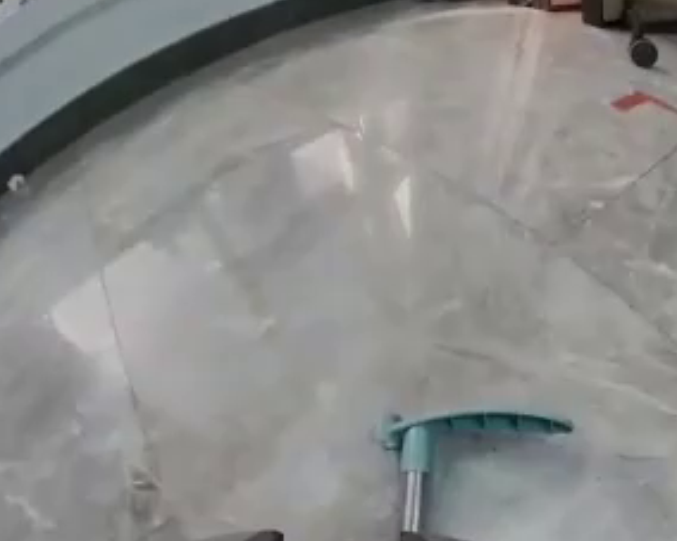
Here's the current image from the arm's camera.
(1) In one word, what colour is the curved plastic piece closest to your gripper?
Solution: Teal
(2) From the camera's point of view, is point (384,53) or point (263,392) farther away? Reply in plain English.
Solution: Out of point (263,392) and point (384,53), the one further from the camera is point (384,53).
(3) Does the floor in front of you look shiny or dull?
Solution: The floor looks shiny, with bright reflections on it.
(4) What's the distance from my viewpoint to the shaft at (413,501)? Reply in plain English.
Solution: Seen from the camera, the shaft at (413,501) lies at a depth of 190 millimetres.
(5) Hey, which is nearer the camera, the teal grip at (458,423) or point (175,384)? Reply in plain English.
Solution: Between the teal grip at (458,423) and point (175,384), the one closer to the camera is the teal grip at (458,423).
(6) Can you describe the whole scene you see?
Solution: I'm looking down at a grey, marble-patterned tiled floor, with a curved teal plastic piece on a silver metal shaft near the bottom. A pale surface with a dark lower band curves across the top left. At the top right there is a dark caster wheel, with a red mark or strip on the floor below it.
